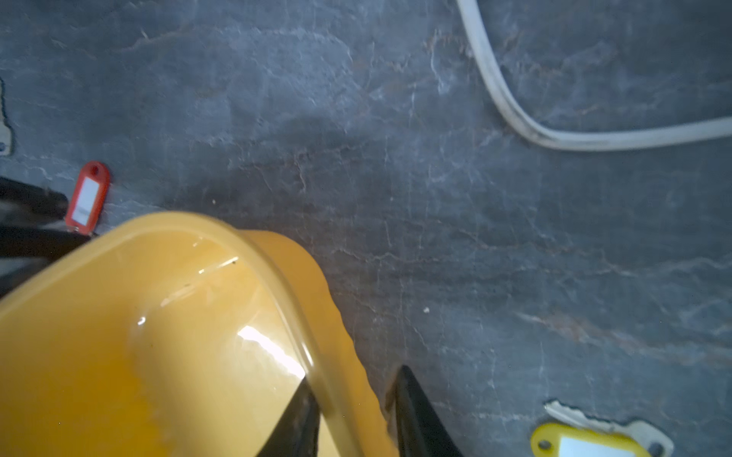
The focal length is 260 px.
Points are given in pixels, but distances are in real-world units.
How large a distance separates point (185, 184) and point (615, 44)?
0.761 ft

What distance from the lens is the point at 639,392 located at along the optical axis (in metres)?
0.119

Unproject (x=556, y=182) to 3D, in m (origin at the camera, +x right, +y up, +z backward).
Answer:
(0.093, 0.020, -0.121)

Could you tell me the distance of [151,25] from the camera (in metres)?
0.157

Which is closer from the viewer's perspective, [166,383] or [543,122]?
[543,122]

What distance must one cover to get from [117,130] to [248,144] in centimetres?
9.5

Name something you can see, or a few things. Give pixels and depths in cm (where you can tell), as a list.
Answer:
- yellow-tagged key [586,442]
- yellow storage box [178,317]: 16.1 cm

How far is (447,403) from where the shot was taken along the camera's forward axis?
0.446ft

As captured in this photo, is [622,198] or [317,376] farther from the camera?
[622,198]

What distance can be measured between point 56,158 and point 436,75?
10.02 inches

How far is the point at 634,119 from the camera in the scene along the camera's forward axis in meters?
0.113

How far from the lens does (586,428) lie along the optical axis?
0.123 meters

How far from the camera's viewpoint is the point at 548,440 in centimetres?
12.6

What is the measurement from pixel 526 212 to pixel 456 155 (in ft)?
0.138

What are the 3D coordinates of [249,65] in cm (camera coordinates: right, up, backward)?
(-6.2, 8.6, -14.6)

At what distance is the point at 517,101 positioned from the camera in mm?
122

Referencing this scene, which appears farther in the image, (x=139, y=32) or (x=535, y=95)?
(x=139, y=32)

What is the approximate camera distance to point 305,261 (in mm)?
139
